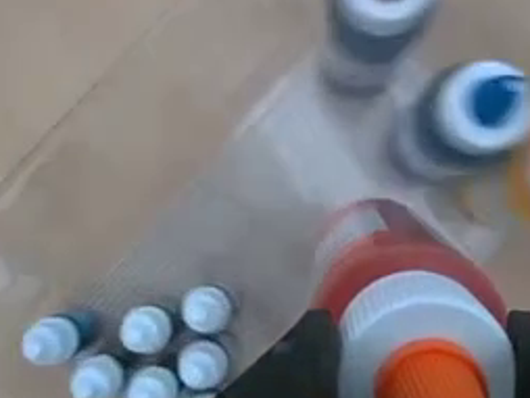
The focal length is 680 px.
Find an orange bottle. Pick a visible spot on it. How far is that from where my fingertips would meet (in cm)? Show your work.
Where the fingertips would meet: at (420, 359), depth ≈ 10.9 cm
Orange bottle: at (410, 299), depth ≈ 9.6 cm
Ahead = object depth - fingertip depth = 9.6 - 10.9 = -1.3 cm
Right of the fingertips ≈ -0.3 cm
Down from the fingertips ≈ -1.1 cm
Distance = √(ahead² + right² + down²) = √((-1.3)² + (-0.3)² + (-1.1)²) = 1.7 cm
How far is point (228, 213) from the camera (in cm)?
28.9
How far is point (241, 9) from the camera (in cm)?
28.9
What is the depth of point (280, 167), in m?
0.291
